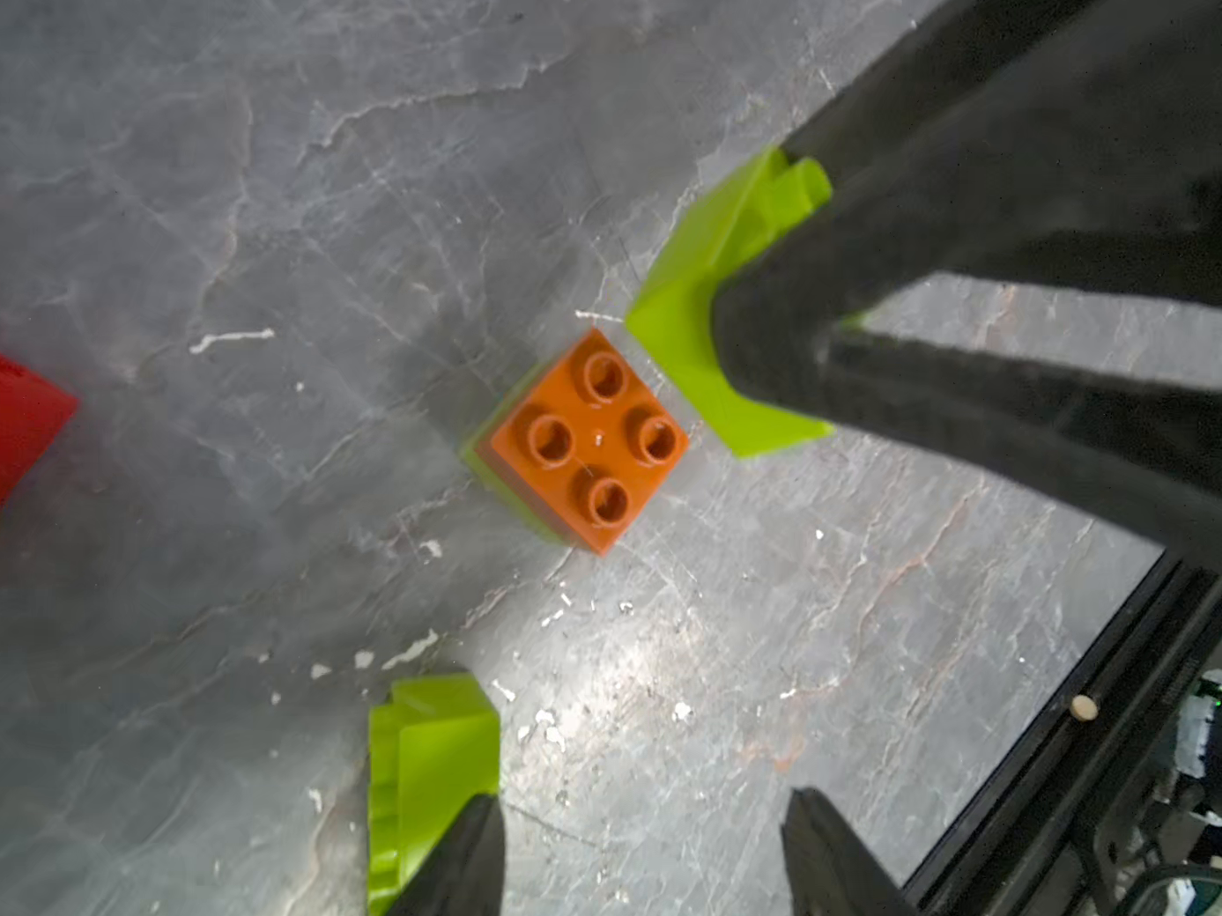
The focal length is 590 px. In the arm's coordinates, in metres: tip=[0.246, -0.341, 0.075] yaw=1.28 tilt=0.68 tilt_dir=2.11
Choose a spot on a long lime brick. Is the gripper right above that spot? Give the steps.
Long lime brick: at (434, 755)
Spot straight below the gripper: (521, 714)
Error right in the image: about -0.025 m
Error up in the image: about 0.005 m (as if seen from straight overhead; perspective puts the point's pixel below the landing spot)
Image right, in the arm's axes = (cos(yaw), sin(yaw)) = (cos(1.28), sin(1.28)) = (0.287, 0.958)
Image up, in the arm's axes = (-sin(yaw), cos(yaw)) = (-0.958, 0.287)
Move = error right * image right + error up * image up = -0.025 * (0.287, 0.958) + 0.005 * (-0.958, 0.287) = (-0.012, -0.023) m
Goal = tip + move = (0.246, -0.341) + (-0.012, -0.023) = (0.234, -0.364) m
Length of the move = sqrt((-0.012)^2 + (-0.023)^2) = 0.026 m
Lined up (within 0.02 m)? 0.026 >= 0.02, so no
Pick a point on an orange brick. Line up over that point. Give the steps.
Orange brick: at (590, 438)
Spot straight below the gripper: (521, 714)
Error right in the image: about 0.001 m
Error up in the image: about 0.062 m
Image right, in the arm's axes = (cos(yaw), sin(yaw)) = (cos(1.28), sin(1.28)) = (0.287, 0.958)
Image up, in the arm's axes = (-sin(yaw), cos(yaw)) = (-0.958, 0.287)
Move = error right * image right + error up * image up = 0.001 * (0.287, 0.958) + 0.062 * (-0.958, 0.287) = (-0.059, 0.019) m
Goal = tip + move = (0.246, -0.341) + (-0.059, 0.019) = (0.187, -0.322) m
Length of the move = sqrt((-0.059)^2 + 0.019^2) = 0.062 m
Lined up already (within 0.02 m)? 0.062 >= 0.02, so no
